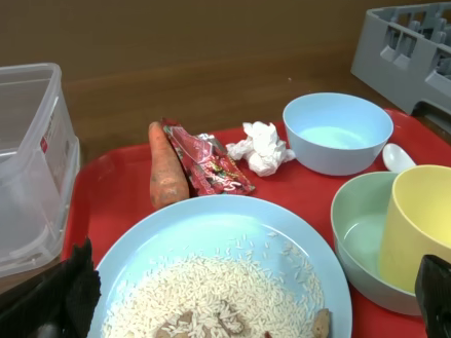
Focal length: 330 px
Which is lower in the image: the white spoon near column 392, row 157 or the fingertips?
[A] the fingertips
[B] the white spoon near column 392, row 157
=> [A] the fingertips
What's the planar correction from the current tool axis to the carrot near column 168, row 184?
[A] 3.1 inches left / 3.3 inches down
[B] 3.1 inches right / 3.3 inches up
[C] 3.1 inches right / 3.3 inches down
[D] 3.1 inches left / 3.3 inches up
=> [A] 3.1 inches left / 3.3 inches down
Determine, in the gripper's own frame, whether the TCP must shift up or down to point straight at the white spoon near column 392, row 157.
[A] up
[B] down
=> [B] down
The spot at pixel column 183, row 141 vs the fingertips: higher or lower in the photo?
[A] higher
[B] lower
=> [A] higher
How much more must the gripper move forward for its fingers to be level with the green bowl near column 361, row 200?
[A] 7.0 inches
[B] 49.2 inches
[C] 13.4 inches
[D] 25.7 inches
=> [A] 7.0 inches
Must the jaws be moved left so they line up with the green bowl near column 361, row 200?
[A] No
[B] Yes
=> [A] No
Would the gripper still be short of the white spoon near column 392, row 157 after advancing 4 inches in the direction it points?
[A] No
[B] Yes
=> [B] Yes
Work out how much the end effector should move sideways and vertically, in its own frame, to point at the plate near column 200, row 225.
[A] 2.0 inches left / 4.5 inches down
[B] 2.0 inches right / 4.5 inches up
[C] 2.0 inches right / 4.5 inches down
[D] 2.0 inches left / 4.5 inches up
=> [A] 2.0 inches left / 4.5 inches down
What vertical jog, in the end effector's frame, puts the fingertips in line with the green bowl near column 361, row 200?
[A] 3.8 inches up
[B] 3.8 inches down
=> [B] 3.8 inches down
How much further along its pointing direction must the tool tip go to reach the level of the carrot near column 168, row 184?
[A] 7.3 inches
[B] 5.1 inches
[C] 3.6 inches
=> [A] 7.3 inches
